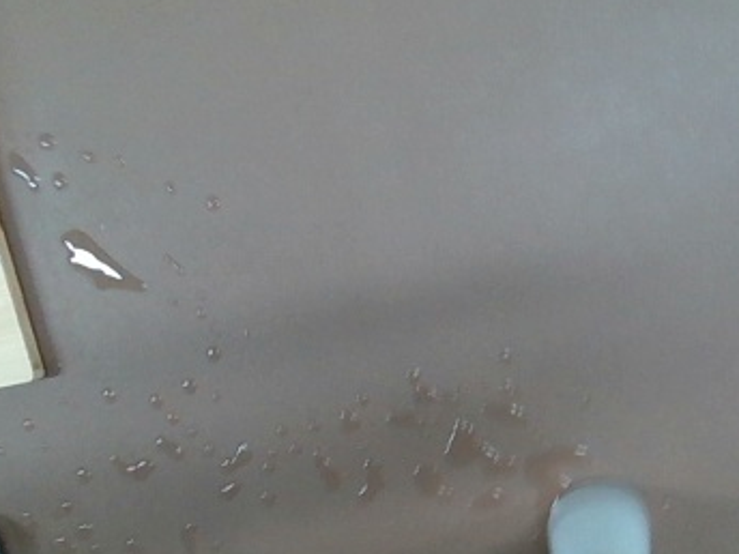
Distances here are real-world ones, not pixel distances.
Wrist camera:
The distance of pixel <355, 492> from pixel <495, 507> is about 102 millimeters.
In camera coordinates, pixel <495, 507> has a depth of 576 millimeters.
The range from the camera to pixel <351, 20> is 566 millimeters.
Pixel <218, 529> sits 626 millimeters from the camera.
